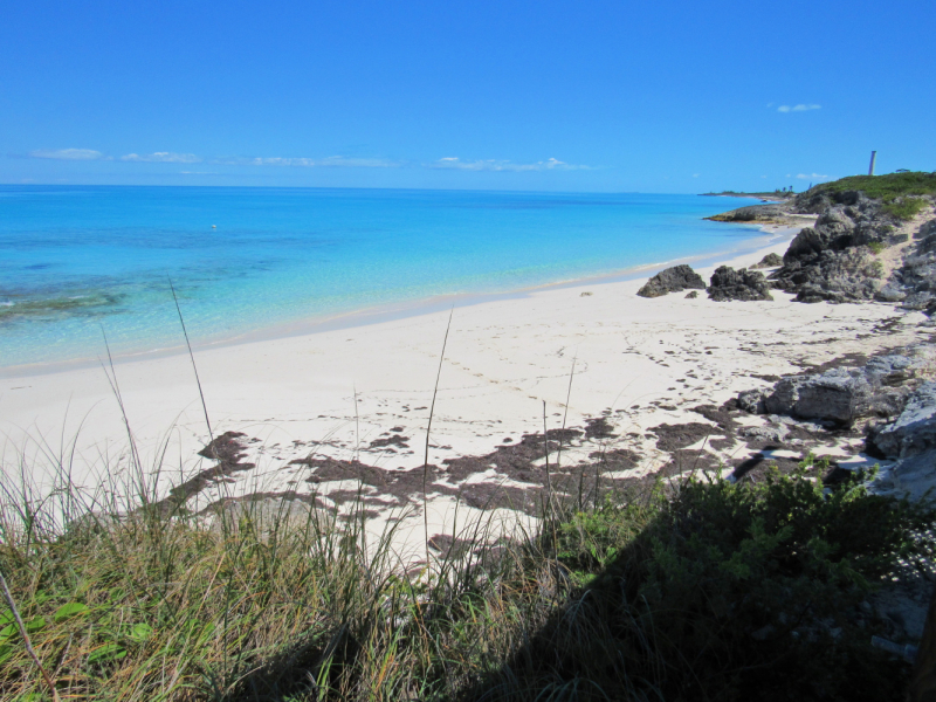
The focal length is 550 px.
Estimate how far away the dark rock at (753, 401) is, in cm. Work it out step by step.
Edges: (736, 401), (765, 401)
Physical size ≈ 29.5 cm
Size in the image = 765 - 736 = 29 px
Distance from the camera = focal length * physical size / size in the image = 550 * 29.5 / 29 = 559.5 cm
